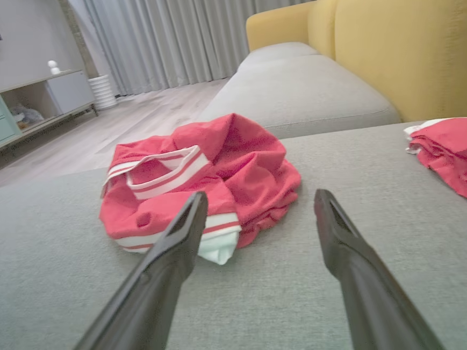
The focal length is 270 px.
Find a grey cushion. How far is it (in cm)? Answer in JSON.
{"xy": [302, 96], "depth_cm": 72.3}
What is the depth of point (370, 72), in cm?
88.5
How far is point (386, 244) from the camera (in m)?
0.213
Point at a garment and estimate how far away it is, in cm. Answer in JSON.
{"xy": [219, 157], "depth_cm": 28.6}
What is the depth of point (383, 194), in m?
0.266
